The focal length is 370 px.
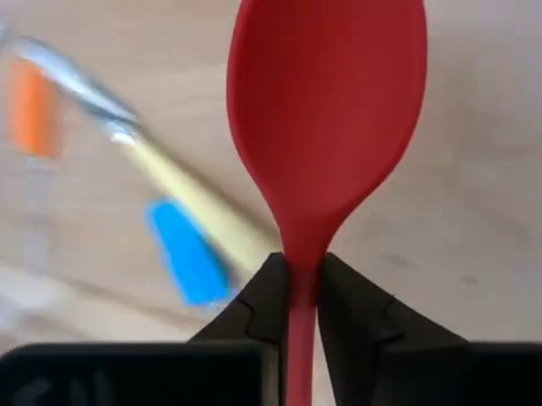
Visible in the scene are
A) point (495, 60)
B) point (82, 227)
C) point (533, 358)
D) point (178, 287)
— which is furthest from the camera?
point (82, 227)

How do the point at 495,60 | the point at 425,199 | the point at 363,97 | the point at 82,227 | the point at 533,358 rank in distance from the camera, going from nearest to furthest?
the point at 533,358
the point at 363,97
the point at 495,60
the point at 425,199
the point at 82,227

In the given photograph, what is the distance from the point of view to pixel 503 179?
5.03 inches

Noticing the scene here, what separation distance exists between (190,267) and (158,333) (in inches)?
2.92

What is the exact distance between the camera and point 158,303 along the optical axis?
23.4 cm

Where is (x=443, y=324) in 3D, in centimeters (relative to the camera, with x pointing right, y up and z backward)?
(7.1, -5.0, -15.0)

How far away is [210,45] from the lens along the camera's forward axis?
169 mm

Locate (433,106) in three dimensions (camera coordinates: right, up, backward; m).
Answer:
(0.058, 0.035, -0.132)

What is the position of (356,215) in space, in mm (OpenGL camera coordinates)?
(36, -6, -157)

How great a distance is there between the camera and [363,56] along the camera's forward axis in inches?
3.37

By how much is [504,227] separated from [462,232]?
0.014 m

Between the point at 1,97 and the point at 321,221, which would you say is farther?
the point at 1,97

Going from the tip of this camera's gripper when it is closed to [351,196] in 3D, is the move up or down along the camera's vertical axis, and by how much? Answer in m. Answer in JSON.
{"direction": "up", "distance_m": 0.021}

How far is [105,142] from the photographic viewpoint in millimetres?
220

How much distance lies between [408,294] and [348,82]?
0.339 feet

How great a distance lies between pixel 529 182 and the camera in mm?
124

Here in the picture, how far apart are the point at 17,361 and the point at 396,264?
14.2cm

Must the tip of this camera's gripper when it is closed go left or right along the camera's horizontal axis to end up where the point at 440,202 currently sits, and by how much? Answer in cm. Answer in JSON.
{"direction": "right", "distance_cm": 5.6}

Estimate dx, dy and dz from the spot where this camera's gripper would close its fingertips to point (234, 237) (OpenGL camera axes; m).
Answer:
(-0.027, 0.002, -0.072)

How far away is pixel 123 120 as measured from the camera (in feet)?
0.681

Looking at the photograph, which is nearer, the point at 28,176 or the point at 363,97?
the point at 363,97

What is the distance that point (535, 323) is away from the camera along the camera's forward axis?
0.440 feet

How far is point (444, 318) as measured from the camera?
0.491ft

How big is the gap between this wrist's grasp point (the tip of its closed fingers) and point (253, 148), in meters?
0.040

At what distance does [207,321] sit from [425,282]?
12.8cm

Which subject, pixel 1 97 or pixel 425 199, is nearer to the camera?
pixel 425 199

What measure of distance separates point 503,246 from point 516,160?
31mm
